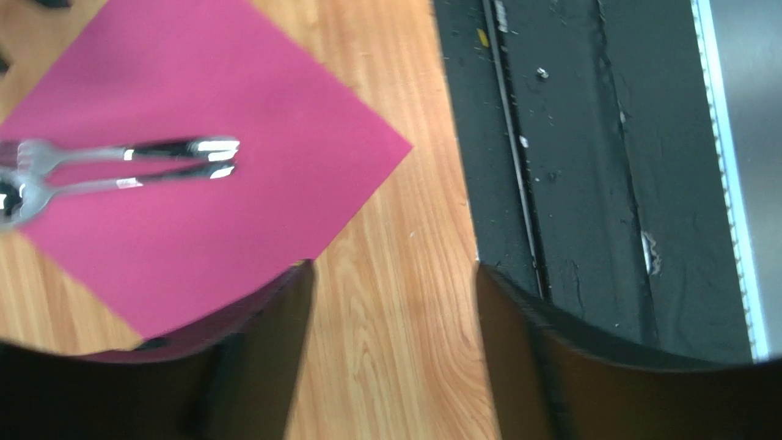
1. Estimate how much forward motion is left before the fingertips draw level with the napkin @ (178, 68). No need to be exact. Use a full sentence.
For the fingertips to be even with the napkin @ (178, 68), the arm must advance 149mm.
2. For alignment with the napkin @ (178, 68), what lateral step should the arm take? No need to be exact. Use a full sentence.
Lining my fingers up with the napkin @ (178, 68) takes a sideways move of 137mm left.
3. Would moving the gripper 200mm in its pointing direction leave it still before the silver fork @ (33, 156)?
no
4. Is the gripper currently to the right of the silver fork @ (33, 156), so that it must move left?
yes
